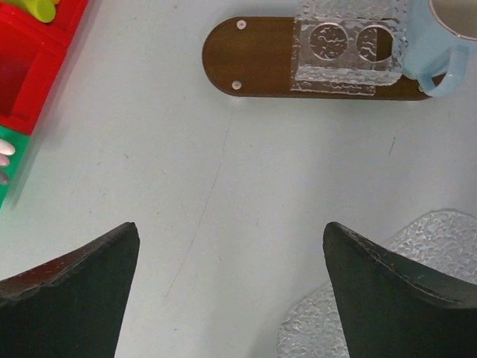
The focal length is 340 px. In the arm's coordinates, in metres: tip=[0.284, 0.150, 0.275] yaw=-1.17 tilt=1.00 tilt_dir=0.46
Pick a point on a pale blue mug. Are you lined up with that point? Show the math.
Pale blue mug: at (450, 34)
Where the gripper would land if lowered vertically: (249, 228)
Error right in the picture ≈ 0.179 m
Error up in the picture ≈ 0.167 m
Picture right, in the arm's axes = (cos(yaw), sin(yaw)) = (cos(-1.17), sin(-1.17)) = (0.390, -0.921)
Picture up, in the arm's axes = (-sin(yaw), cos(yaw)) = (0.921, 0.390)
Move = error right · picture right + error up · picture up = 0.179 · (0.390, -0.921) + 0.167 · (0.921, 0.390) = (0.224, -0.100) m
Goal = tip + move = (0.284, 0.150) + (0.224, -0.100) = (0.508, 0.050) m
Distance to move = √(0.224² + (-0.100)²) = 0.245 m
Lined up (within 0.02 m)? 0.245 ≥ 0.02, so no
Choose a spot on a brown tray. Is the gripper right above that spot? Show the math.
Brown tray: at (247, 54)
Where the gripper would land if lowered vertically: (249, 228)
Error right in the picture ≈ 0.000 m
Error up in the picture ≈ 0.210 m
Picture right, in the arm's axes = (cos(yaw), sin(yaw)) = (cos(-1.17), sin(-1.17)) = (0.390, -0.921)
Picture up, in the arm's axes = (-sin(yaw), cos(yaw)) = (0.921, 0.390)
Move = error right · picture right + error up · picture up = 0.000 · (0.390, -0.921) + 0.210 · (0.921, 0.390) = (0.193, 0.082) m
Goal = tip + move = (0.284, 0.150) + (0.193, 0.082) = (0.477, 0.232) m
Distance to move = √(0.193² + 0.082²) = 0.210 m
Lined up (within 0.02 m)? 0.210 ≥ 0.02, so no
